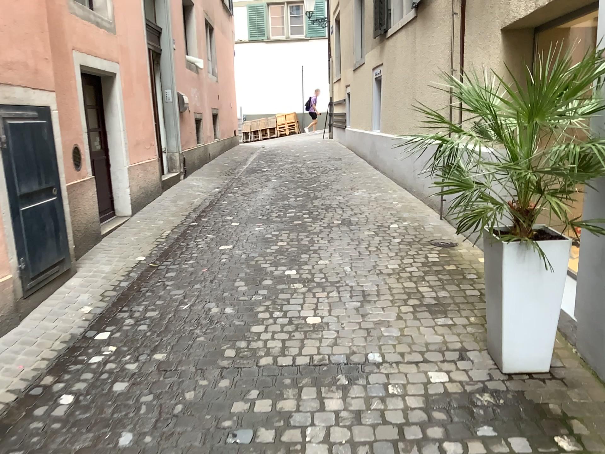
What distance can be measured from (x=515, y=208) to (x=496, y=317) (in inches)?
25.0

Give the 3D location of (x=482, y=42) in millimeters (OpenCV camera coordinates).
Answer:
(1648, -1647, 4480)

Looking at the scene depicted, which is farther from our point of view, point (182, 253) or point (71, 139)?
point (182, 253)

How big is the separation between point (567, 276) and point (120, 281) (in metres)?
3.20

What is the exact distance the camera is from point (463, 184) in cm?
243

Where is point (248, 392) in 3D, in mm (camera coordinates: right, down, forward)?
(-246, 825, 2506)

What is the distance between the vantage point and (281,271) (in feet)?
13.5

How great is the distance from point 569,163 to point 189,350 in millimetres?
2205

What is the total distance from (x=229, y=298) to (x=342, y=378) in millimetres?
1324

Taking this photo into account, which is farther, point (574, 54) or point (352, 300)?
point (352, 300)

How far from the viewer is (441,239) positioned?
4875 millimetres

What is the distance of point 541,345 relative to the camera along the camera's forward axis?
253 centimetres

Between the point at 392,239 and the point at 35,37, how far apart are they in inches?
134

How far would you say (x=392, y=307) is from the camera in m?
3.37

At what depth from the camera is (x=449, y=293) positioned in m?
3.55

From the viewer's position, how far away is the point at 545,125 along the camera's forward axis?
2227mm

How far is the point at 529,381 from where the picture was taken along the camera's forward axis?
2498 mm

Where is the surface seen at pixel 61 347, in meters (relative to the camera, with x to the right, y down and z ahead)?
(-1.41, 0.72, 3.00)

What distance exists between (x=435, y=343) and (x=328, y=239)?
222 centimetres

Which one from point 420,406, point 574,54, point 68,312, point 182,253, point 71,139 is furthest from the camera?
point 182,253

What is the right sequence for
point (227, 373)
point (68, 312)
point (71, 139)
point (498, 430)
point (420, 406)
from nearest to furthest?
1. point (498, 430)
2. point (420, 406)
3. point (227, 373)
4. point (68, 312)
5. point (71, 139)

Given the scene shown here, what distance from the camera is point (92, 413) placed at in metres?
2.40
